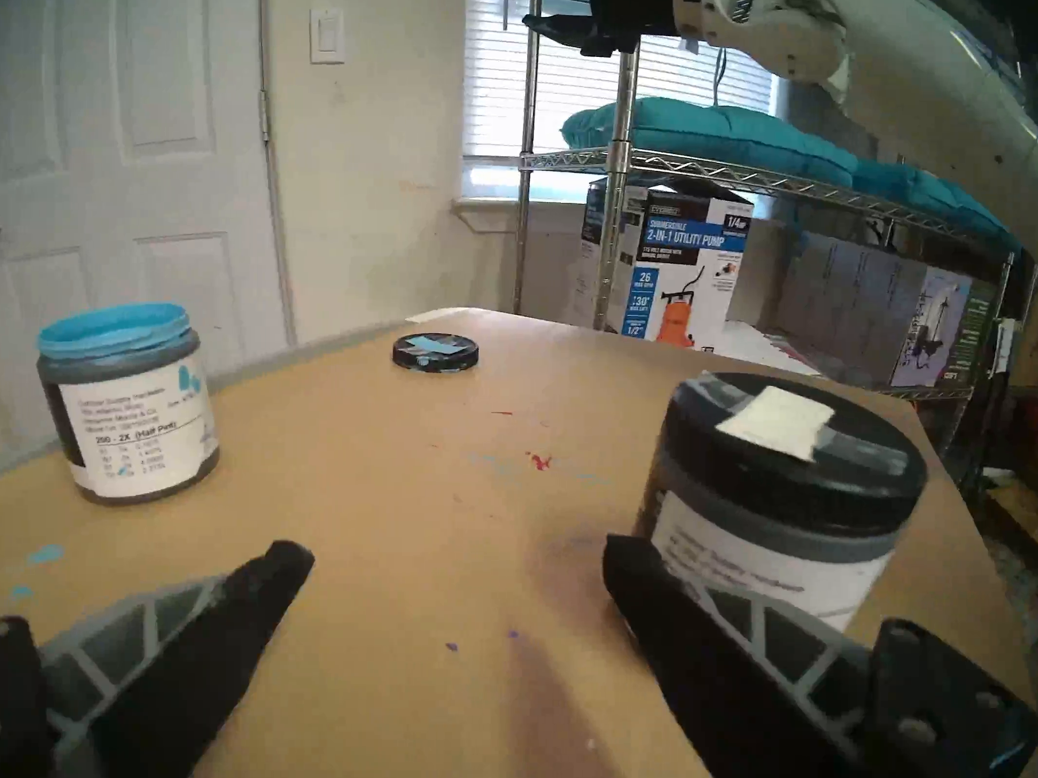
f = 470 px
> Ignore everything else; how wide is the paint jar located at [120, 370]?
7 cm
